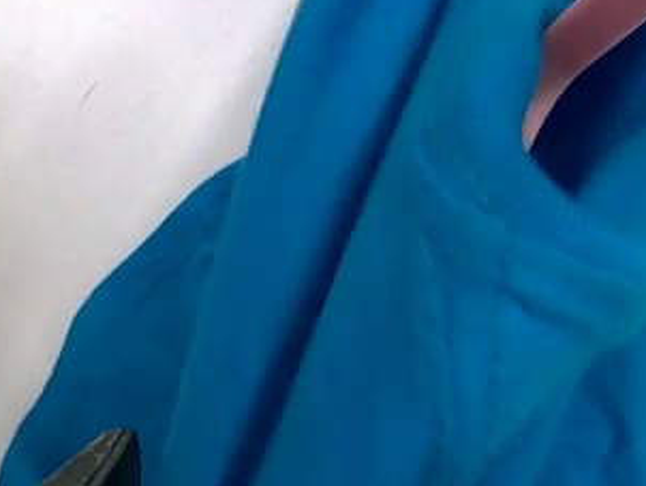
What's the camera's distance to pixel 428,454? It's about 0.106m away.
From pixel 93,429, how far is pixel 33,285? It's about 0.078m.
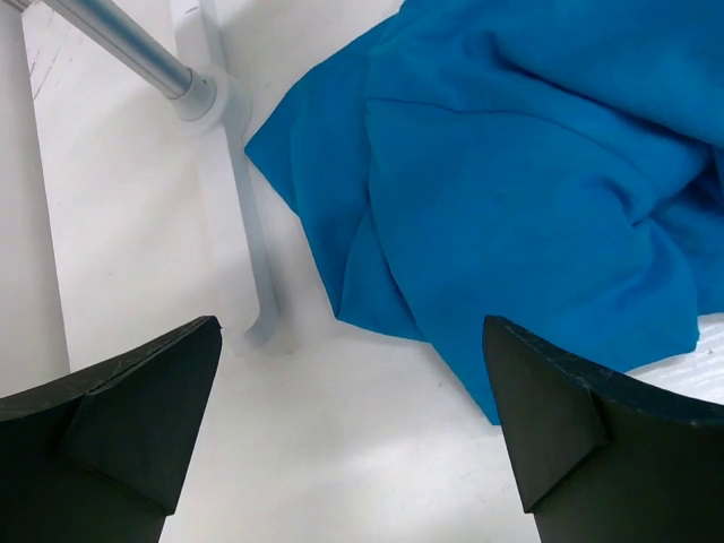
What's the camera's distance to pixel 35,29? It's about 0.462m away.
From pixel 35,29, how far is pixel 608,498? It's about 0.625m.
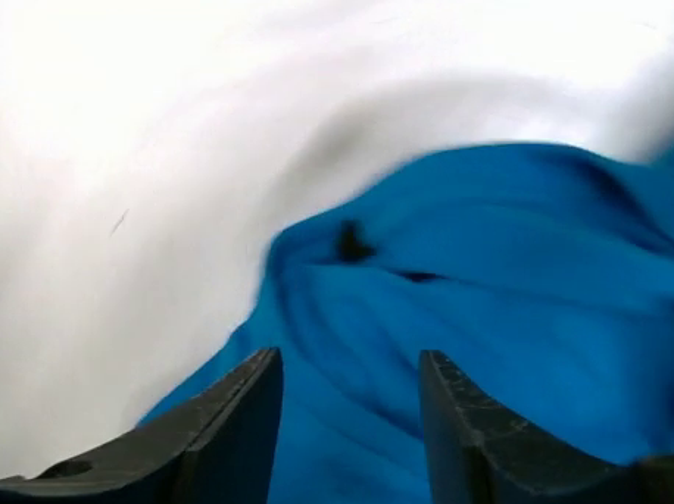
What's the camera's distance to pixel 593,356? It's about 0.177m away.
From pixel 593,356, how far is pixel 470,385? It's about 0.087m.
